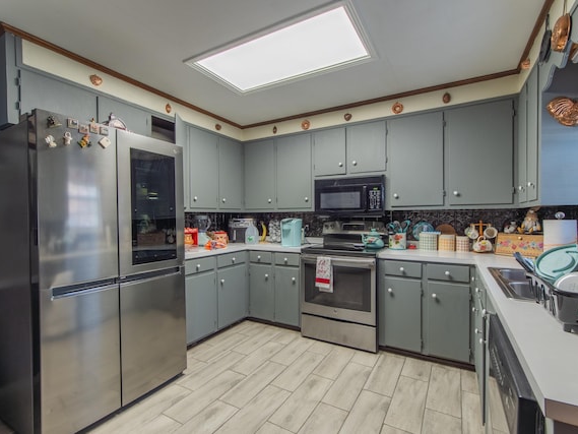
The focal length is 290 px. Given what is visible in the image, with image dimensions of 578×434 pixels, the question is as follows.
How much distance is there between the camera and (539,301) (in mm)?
1185

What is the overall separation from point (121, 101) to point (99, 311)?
168 cm

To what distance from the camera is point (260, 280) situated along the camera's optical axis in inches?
128

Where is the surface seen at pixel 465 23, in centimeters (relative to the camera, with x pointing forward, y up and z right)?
(178, 119, 109)

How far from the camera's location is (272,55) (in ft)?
7.01

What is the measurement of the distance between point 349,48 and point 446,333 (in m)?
2.33

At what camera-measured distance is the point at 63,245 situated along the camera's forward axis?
5.13ft

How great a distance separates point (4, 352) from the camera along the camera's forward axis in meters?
1.72

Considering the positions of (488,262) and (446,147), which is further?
(446,147)

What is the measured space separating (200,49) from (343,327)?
8.49 feet

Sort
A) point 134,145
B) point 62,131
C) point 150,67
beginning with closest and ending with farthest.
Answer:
point 62,131 < point 134,145 < point 150,67

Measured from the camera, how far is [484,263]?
2039 mm

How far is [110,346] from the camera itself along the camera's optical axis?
1763 millimetres

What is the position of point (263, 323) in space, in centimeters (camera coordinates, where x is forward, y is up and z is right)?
(330, -122, -29)

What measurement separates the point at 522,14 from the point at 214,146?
9.23ft

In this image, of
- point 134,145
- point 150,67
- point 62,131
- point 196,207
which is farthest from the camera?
point 196,207

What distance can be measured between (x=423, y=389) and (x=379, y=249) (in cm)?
119

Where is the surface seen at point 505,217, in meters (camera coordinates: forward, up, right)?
(2.62, 0.00, 1.97)

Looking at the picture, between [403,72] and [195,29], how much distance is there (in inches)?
65.0

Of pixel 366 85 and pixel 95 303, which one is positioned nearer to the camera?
pixel 95 303

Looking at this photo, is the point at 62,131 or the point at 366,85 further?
the point at 366,85

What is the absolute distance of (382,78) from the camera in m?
2.50

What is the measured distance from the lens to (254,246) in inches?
132
